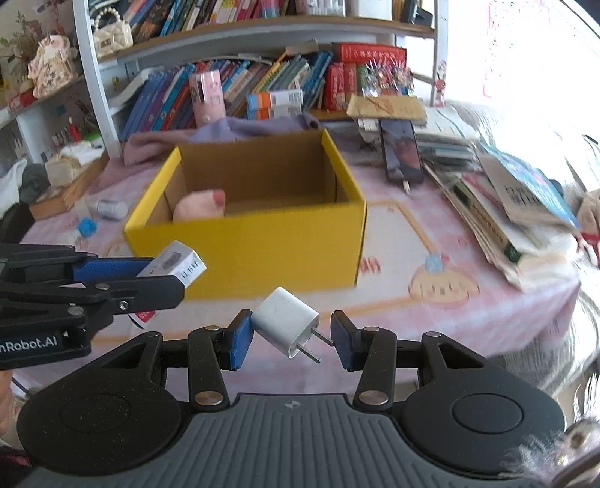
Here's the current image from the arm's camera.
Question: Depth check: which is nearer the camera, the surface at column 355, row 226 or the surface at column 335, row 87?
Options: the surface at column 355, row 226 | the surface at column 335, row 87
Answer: the surface at column 355, row 226

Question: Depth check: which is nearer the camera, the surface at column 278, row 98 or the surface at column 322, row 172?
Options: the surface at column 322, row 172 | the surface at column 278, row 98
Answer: the surface at column 322, row 172

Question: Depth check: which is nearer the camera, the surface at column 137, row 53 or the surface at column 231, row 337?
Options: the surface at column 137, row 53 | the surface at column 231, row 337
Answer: the surface at column 231, row 337

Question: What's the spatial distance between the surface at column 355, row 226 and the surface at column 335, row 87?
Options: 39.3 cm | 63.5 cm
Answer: 63.5 cm

